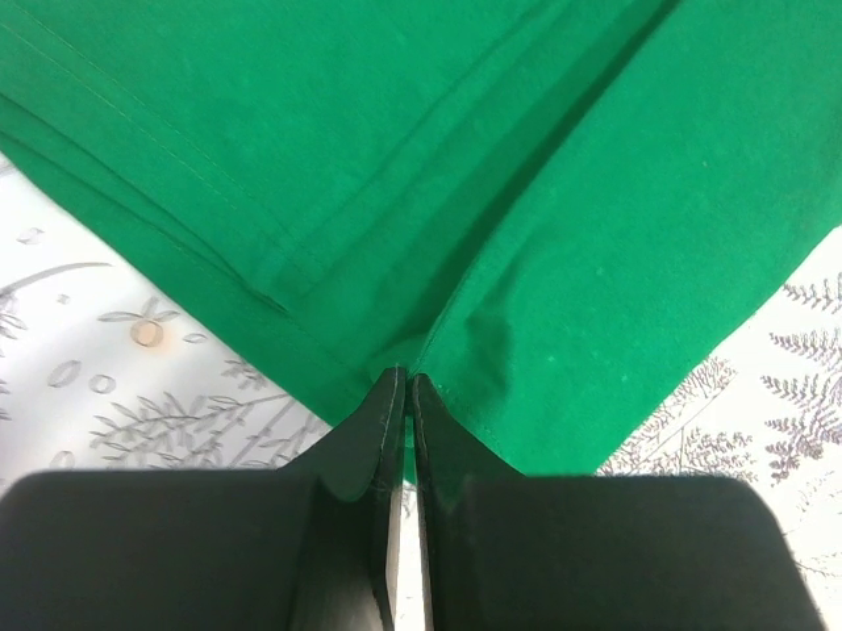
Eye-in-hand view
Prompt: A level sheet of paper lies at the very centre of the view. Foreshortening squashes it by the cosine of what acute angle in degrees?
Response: approximately 18°

